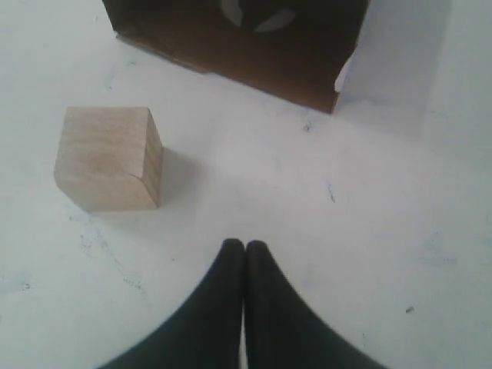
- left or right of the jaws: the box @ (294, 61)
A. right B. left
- A
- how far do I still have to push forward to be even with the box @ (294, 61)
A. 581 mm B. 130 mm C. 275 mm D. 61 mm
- C
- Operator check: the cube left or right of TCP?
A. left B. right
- A
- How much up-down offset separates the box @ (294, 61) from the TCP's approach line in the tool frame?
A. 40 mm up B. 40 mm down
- A
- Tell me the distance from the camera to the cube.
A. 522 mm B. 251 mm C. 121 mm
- B
